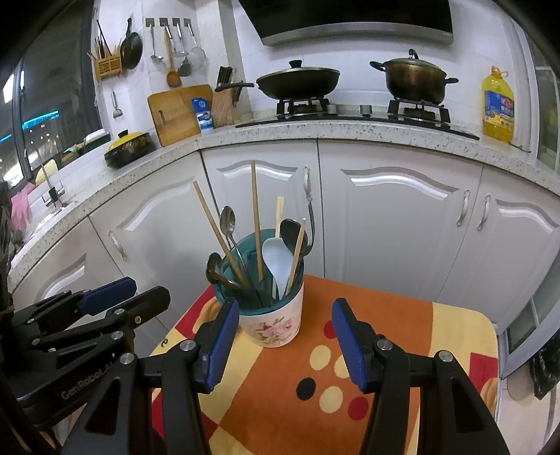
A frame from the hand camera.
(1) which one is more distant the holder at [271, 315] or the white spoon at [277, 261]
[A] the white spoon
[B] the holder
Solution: A
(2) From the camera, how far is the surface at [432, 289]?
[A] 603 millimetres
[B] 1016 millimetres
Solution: A
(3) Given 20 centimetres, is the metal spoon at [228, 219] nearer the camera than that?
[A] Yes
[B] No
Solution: B
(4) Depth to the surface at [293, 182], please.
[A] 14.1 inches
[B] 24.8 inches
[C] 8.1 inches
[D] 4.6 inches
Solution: B
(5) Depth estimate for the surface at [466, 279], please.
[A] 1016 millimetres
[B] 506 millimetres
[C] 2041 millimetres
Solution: B
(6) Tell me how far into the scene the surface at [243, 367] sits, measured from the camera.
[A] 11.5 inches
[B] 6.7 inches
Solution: A
